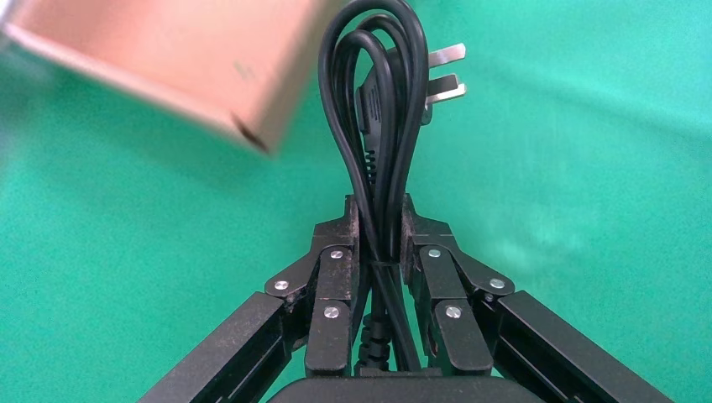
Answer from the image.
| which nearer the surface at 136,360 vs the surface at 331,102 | The surface at 331,102. |
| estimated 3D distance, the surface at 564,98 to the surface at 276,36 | 0.213 m. |
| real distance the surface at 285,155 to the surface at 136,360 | 0.191 m. |
